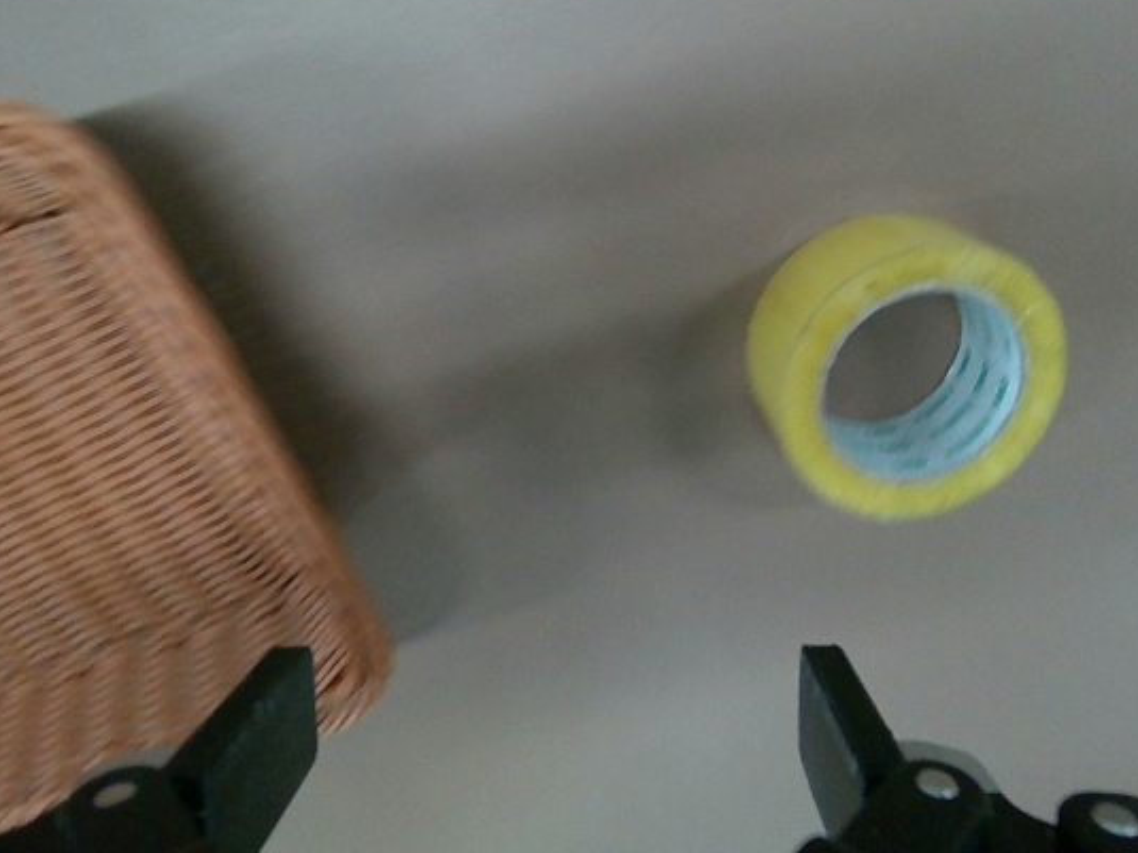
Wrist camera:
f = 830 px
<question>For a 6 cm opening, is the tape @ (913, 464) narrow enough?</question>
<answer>no</answer>
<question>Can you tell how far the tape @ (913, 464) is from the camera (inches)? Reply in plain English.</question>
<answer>In this image, the depth of the tape @ (913, 464) is roughly 13.3 in.</answer>
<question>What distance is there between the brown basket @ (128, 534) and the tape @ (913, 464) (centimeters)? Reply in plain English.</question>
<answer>The 3D distance between the brown basket @ (128, 534) and the tape @ (913, 464) comes to 32.5 cm.</answer>
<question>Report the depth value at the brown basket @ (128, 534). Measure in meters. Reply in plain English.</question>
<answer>From where the picture was taken, the brown basket @ (128, 534) is about 0.339 m away.</answer>
